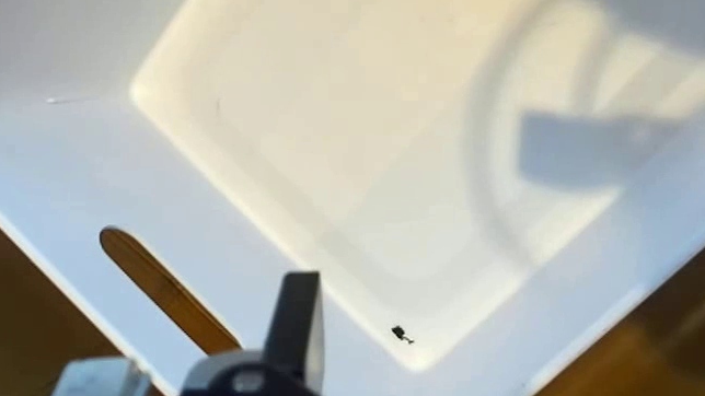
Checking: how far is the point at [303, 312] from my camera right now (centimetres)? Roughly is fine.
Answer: 14 cm
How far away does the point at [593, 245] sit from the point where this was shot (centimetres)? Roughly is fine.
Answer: 42 cm
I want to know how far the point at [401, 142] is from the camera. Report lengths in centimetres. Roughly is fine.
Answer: 47 cm
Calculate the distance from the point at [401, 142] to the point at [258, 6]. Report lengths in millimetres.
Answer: 116 mm
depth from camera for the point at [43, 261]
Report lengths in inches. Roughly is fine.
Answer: 15 in
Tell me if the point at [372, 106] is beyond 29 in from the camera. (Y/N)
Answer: N
